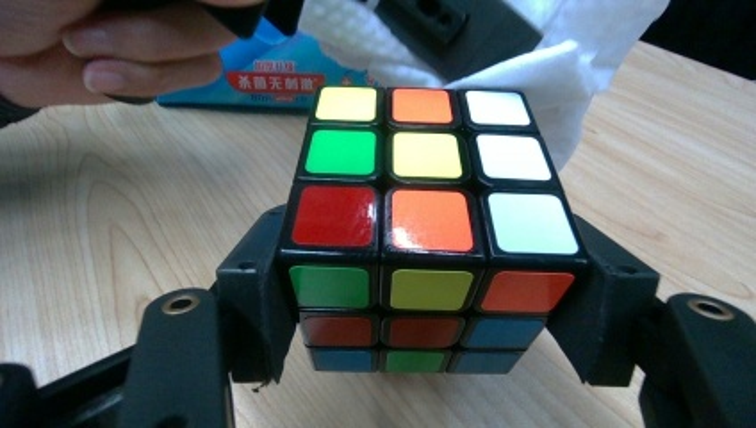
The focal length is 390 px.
What would you say the width of the colourful puzzle cube seen at column 434, row 259 is? I need it in inches. Just the number.
=> 2.2
What depth would a depth sensor at the camera report for the colourful puzzle cube seen at column 434, row 259? I need it in inches. Just the number.
=> 2.7
